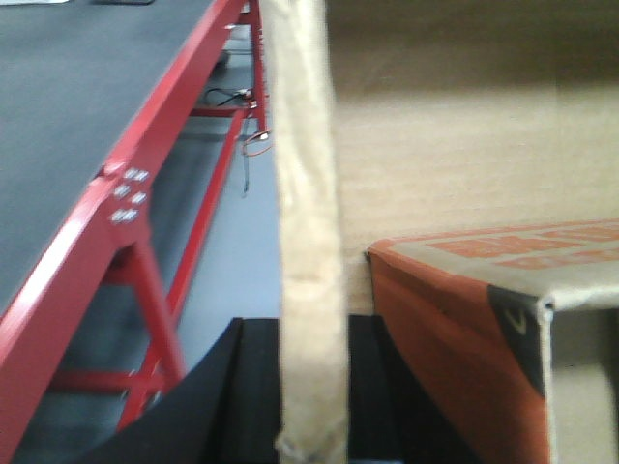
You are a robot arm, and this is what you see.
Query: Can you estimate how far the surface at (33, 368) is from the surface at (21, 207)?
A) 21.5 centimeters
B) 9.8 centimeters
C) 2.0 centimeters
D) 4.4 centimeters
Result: A)
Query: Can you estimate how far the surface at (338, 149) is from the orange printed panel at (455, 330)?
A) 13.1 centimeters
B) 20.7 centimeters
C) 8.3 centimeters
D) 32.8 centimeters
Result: A)
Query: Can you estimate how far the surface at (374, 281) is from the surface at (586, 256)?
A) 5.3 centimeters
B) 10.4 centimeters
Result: B)
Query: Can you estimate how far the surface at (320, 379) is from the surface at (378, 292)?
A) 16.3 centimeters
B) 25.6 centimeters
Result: A)
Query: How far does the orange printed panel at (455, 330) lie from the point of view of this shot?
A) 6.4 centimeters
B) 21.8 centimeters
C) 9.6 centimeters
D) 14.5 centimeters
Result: D)
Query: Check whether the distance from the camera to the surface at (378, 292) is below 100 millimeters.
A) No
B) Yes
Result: A)
